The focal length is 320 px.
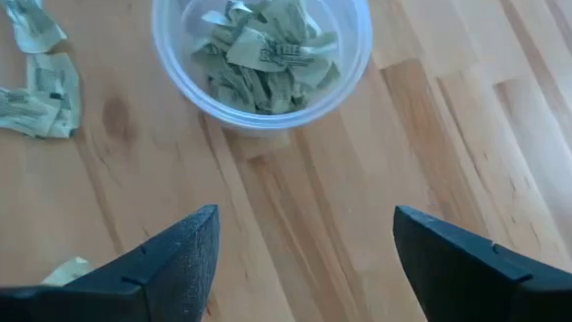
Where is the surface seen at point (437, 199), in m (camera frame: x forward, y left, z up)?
(0.248, -0.117, -0.030)

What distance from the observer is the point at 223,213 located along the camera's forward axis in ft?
0.728

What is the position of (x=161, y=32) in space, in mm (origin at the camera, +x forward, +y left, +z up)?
(148, 58, 60)

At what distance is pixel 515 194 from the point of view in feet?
0.847

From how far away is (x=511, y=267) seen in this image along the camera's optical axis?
6.5 cm

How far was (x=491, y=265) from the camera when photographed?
0.215ft

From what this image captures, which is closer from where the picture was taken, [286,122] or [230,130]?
[286,122]

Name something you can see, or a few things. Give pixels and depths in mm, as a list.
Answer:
- cup [257, 43]: 174 mm

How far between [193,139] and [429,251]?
179 millimetres

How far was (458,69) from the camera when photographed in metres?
0.267

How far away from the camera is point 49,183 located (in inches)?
8.16

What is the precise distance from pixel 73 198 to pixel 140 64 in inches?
4.05

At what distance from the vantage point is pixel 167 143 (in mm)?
223

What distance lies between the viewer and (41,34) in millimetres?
216

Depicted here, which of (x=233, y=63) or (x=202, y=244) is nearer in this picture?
(x=202, y=244)

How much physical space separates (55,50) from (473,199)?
0.328 metres

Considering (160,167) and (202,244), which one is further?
(160,167)

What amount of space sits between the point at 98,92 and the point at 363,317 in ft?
0.804
